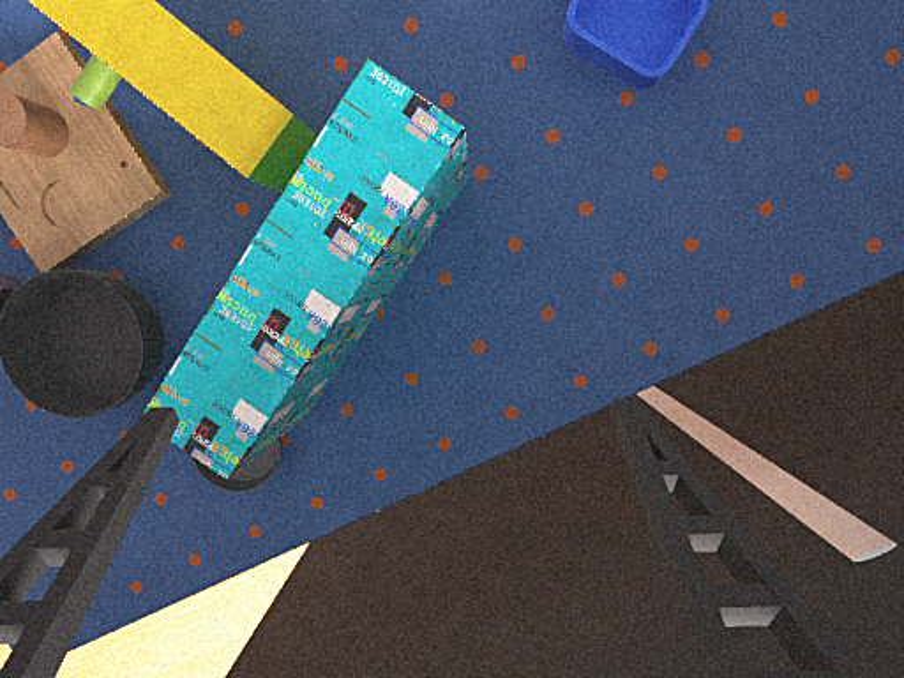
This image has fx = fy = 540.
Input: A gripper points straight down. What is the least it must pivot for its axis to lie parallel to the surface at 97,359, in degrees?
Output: 90 degrees
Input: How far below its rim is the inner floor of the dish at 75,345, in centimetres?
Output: 4 cm
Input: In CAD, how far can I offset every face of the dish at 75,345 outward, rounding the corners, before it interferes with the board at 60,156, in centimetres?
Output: 1 cm
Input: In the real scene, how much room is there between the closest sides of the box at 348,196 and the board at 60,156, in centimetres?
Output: 12 cm
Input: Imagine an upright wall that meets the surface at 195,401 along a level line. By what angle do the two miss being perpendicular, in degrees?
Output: 0 degrees
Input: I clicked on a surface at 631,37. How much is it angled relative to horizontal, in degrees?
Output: 0 degrees
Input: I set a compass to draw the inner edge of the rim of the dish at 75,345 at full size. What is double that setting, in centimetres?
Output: 11 cm
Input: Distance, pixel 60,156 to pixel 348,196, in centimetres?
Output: 29 cm
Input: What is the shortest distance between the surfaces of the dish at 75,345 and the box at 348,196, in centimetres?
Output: 6 cm
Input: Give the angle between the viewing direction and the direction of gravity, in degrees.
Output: 7 degrees
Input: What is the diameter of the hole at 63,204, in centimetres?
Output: 4 cm
